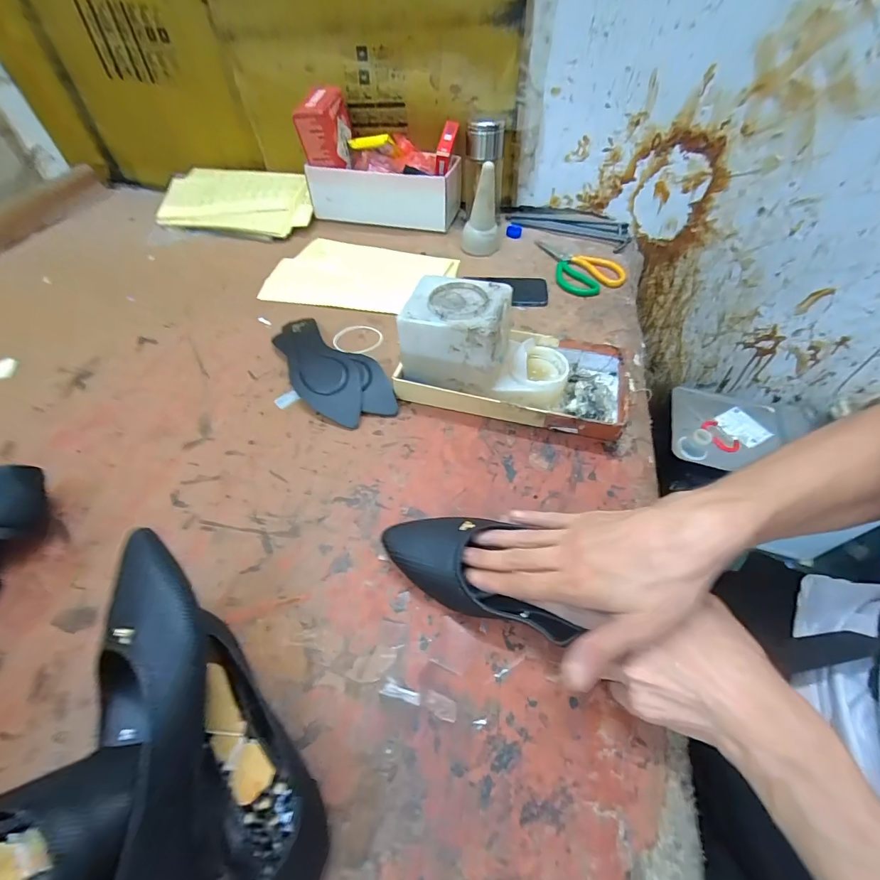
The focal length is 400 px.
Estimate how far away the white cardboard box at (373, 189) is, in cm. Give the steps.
Edges: (311, 202), (460, 193)
Real size ≈ 28.9 cm
Apparent size = sqrt((460 - 311)^2 + (202 - 193)^2) = 149 px
Distance = focal length * real size / apparent size = 400 * 28.9 / 149 = 77.6 cm
